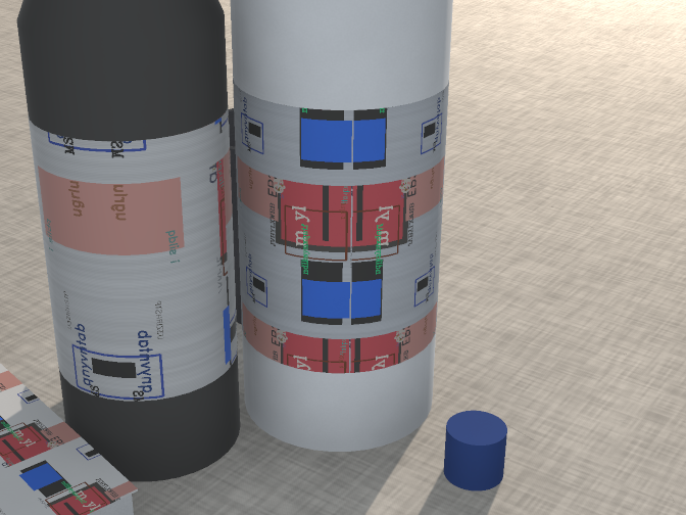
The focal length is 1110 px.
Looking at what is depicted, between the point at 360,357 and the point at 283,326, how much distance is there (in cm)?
3.5

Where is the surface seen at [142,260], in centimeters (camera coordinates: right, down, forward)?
(-7.6, 0.1, 41.9)

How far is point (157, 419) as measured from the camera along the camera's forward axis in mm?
450

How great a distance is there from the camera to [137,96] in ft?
1.284

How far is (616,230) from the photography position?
69.3cm

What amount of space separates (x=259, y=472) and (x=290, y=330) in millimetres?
62

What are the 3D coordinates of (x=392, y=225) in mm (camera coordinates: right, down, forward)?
(20, -13, 441)

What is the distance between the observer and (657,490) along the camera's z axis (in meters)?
0.460

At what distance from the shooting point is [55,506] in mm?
416

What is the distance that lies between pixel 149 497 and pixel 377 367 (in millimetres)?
108

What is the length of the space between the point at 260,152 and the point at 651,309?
268 millimetres

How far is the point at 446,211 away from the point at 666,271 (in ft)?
0.482

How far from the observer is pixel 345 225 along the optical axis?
436 millimetres

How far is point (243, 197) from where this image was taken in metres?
0.458

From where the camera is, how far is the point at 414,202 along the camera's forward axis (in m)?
0.444

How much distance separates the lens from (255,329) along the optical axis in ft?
1.565

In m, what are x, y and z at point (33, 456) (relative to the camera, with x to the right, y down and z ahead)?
(-0.124, 0.079, 0.444)
